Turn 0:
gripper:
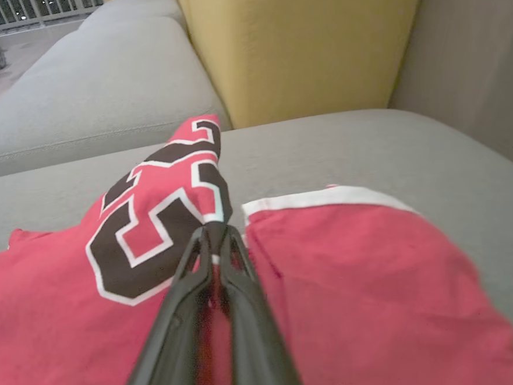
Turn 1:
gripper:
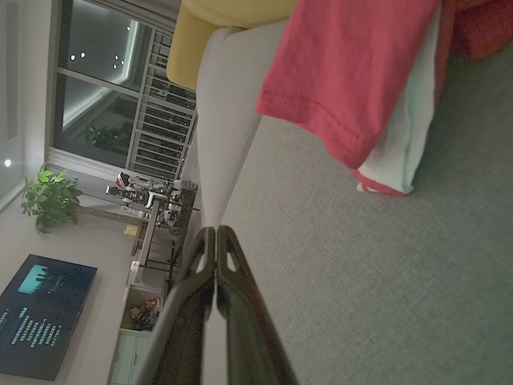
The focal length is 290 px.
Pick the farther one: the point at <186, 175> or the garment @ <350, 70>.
point at <186, 175>
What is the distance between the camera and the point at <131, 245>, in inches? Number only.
139.5
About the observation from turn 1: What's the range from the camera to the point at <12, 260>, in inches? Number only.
103.2
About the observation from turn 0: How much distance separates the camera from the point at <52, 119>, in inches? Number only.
19.9
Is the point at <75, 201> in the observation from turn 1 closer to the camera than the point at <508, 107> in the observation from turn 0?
Nope
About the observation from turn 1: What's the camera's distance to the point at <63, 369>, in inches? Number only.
78.8
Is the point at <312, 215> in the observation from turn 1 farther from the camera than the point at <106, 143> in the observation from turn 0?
Nope
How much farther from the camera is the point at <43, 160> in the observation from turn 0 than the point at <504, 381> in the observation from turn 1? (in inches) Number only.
13.8
